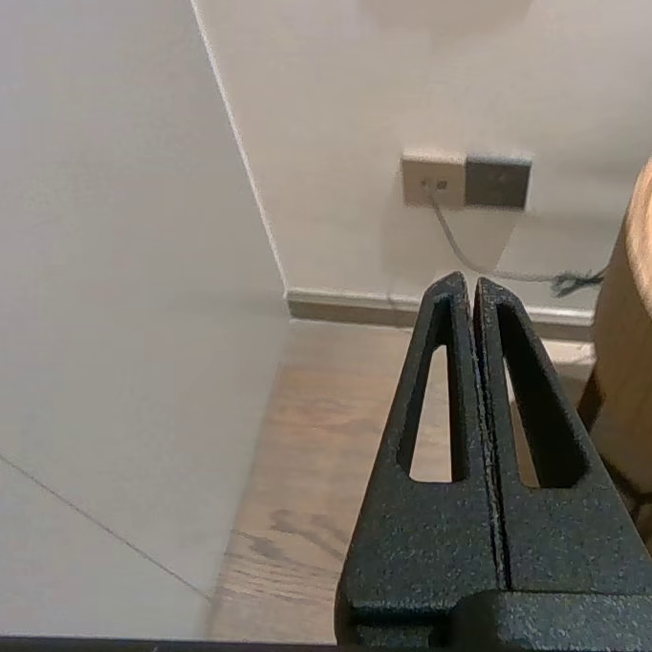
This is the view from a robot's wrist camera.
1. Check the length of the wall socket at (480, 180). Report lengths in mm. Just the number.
169
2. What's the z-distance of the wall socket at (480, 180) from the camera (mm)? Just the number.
838
